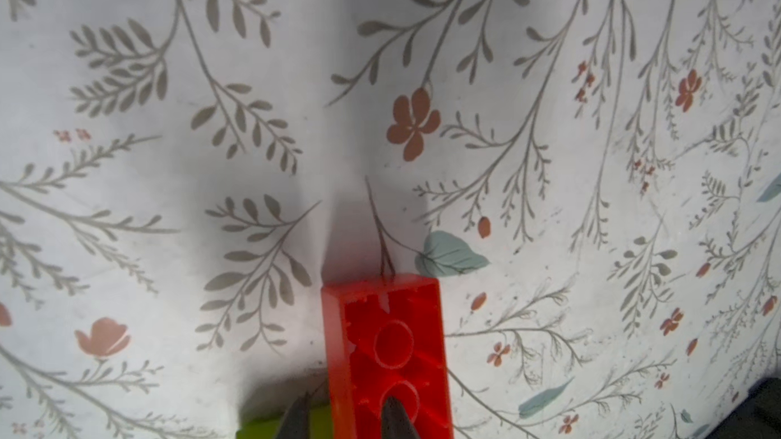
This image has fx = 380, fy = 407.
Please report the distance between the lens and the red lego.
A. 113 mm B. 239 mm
A
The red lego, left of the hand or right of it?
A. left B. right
B
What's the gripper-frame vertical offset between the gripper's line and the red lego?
4 mm up
